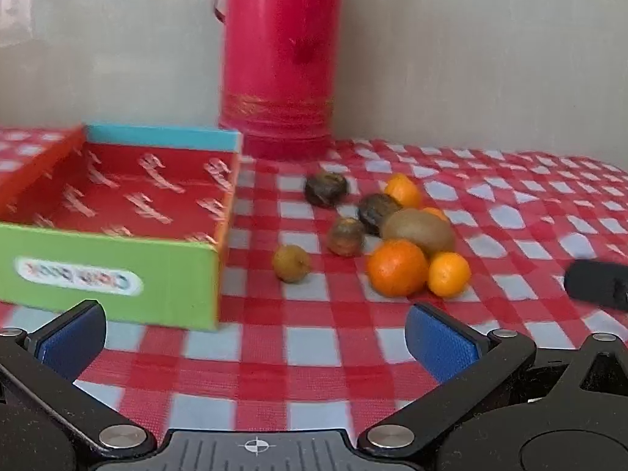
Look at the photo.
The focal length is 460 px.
Sweeping a sheet leftward across the whole view, which ends up covered last: the kiwi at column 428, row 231 or the small brown fruit at column 289, row 262? Answer: The small brown fruit.
If one sentence says the kiwi is not left of centre and another says the kiwi is not right of centre, which sentence is correct, the first or the second? Answer: The first.
